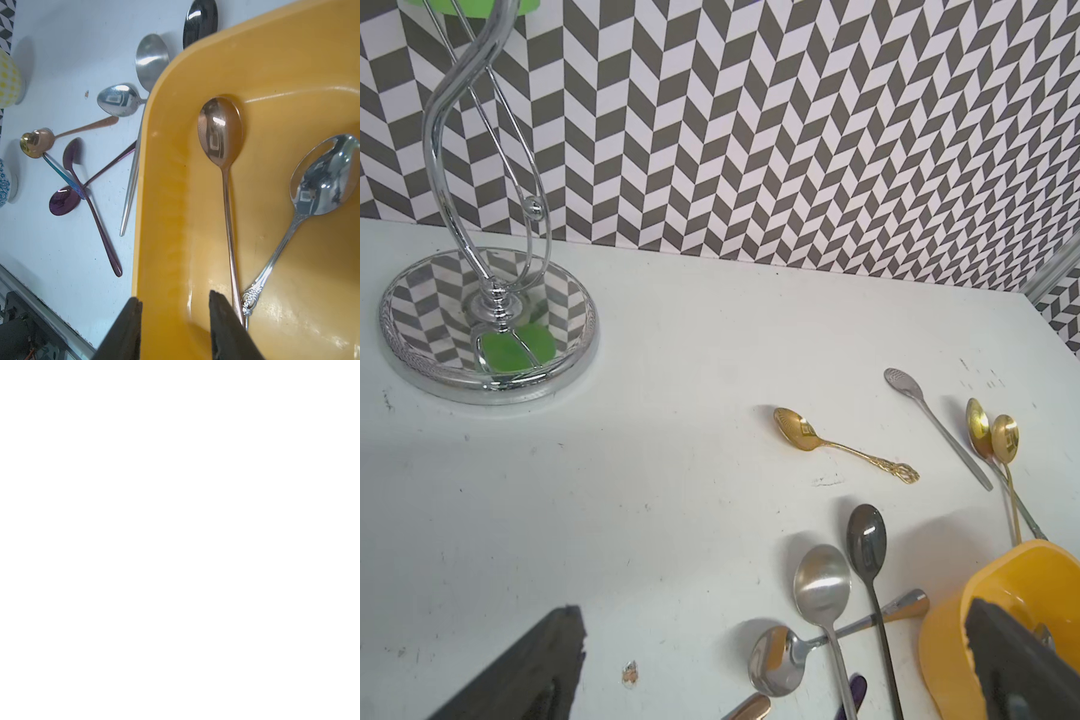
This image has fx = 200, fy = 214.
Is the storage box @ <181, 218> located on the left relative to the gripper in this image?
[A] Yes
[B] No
B
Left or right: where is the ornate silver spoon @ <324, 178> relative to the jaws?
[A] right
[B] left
A
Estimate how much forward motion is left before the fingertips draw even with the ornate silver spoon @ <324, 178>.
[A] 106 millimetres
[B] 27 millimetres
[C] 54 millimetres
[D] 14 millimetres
C
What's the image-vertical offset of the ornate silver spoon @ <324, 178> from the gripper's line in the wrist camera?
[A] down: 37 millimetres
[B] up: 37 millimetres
B
